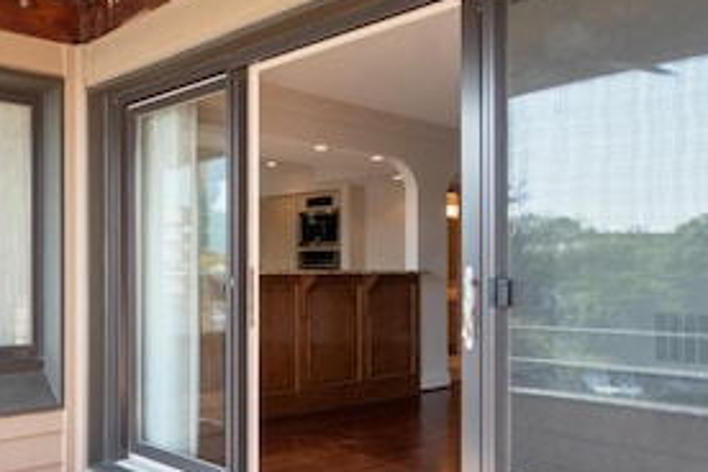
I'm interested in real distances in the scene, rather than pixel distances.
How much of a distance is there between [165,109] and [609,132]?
2.22m

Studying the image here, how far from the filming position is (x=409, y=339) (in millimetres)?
6666

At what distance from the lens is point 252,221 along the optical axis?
3.13m

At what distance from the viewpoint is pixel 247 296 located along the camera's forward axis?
3.04 m

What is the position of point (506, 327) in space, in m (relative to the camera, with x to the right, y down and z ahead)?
(0.43, 0.28, 2.22)

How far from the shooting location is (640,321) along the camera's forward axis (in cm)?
204

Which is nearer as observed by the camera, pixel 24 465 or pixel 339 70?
pixel 24 465

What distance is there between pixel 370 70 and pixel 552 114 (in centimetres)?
300

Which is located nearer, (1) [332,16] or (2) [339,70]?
(1) [332,16]

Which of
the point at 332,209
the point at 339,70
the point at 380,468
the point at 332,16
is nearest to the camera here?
the point at 332,16

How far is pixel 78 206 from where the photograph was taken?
142 inches

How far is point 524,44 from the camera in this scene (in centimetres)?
227

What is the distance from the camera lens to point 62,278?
11.8ft

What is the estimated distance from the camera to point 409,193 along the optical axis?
707 centimetres

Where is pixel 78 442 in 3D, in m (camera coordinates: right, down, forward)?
(-1.53, 1.15, 3.50)

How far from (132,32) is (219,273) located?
4.38ft

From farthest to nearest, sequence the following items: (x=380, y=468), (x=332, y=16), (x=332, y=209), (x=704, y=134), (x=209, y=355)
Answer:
(x=332, y=209), (x=380, y=468), (x=209, y=355), (x=332, y=16), (x=704, y=134)

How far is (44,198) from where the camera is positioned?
3673mm

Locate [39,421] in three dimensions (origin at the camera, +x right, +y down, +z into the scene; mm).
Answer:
(-1702, 1008, 3384)

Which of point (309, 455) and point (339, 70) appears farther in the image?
point (339, 70)

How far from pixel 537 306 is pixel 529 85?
66cm

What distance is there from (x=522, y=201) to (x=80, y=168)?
95.8 inches

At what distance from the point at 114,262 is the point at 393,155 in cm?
370
